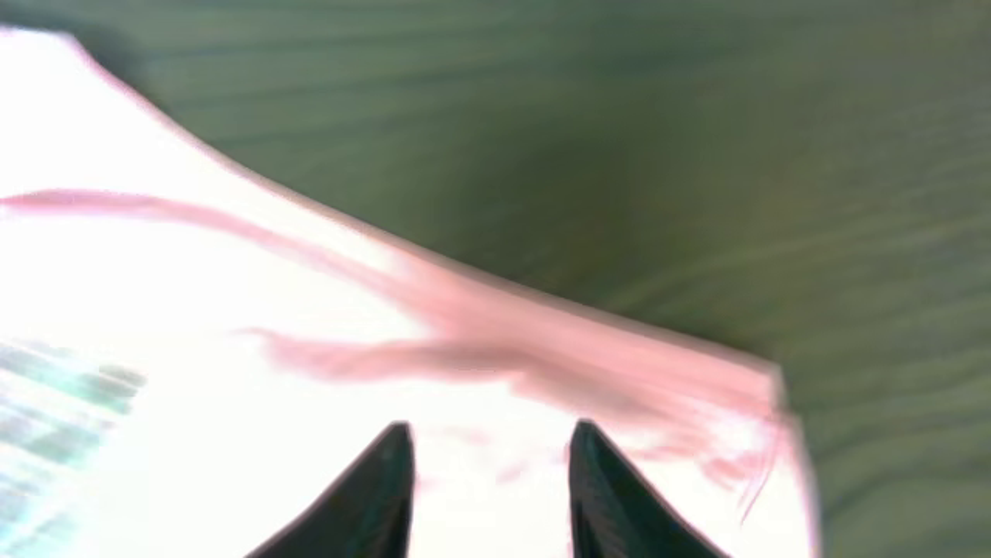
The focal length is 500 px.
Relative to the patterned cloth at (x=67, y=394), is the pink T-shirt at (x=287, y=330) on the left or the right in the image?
right
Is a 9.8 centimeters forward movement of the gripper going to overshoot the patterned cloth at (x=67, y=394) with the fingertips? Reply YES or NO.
YES
